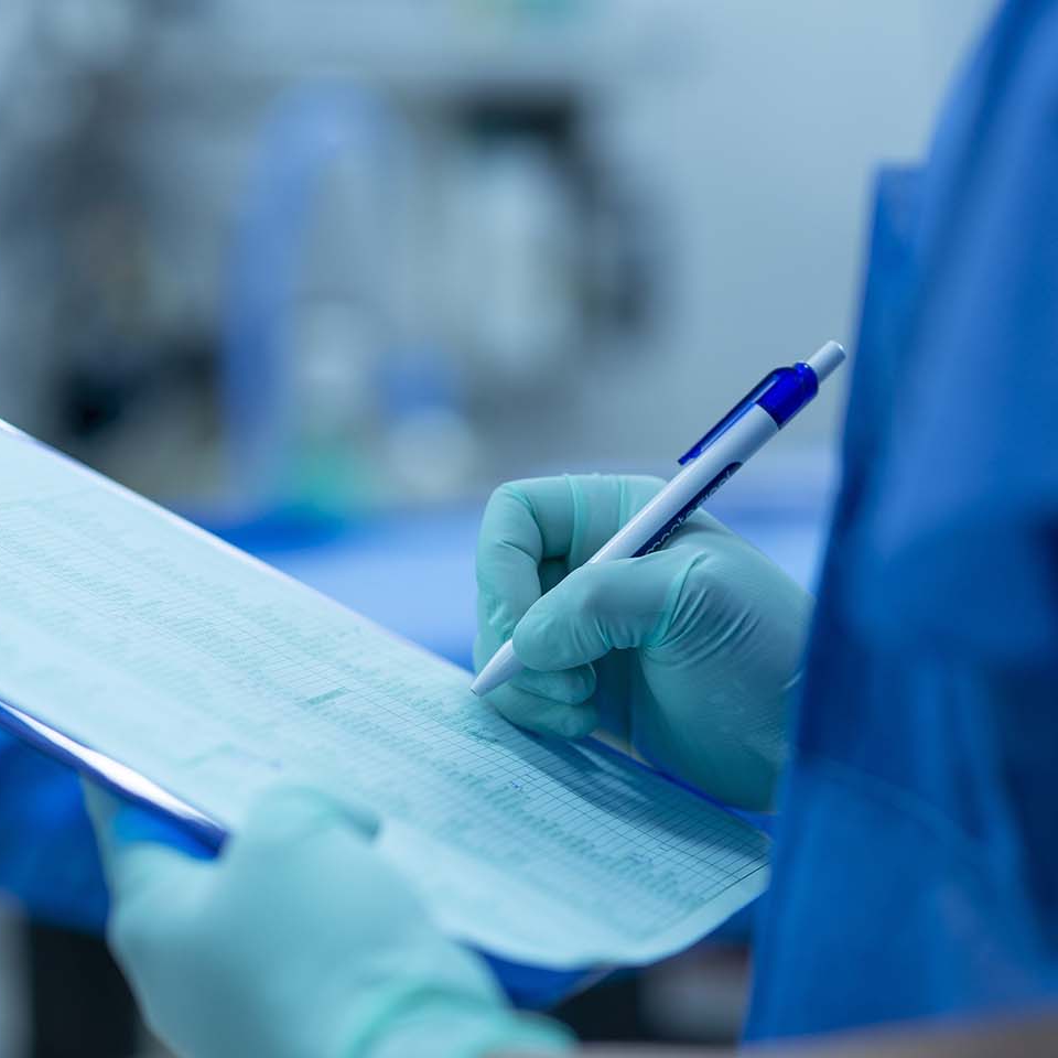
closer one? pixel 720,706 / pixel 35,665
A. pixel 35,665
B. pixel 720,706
A. pixel 35,665
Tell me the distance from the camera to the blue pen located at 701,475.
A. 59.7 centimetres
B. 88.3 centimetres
A. 59.7 centimetres
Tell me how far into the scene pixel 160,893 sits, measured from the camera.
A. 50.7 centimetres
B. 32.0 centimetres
A. 50.7 centimetres
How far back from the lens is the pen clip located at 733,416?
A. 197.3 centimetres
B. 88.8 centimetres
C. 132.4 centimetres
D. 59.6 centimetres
D. 59.6 centimetres
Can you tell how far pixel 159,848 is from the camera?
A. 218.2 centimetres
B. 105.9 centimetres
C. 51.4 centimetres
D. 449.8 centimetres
C. 51.4 centimetres
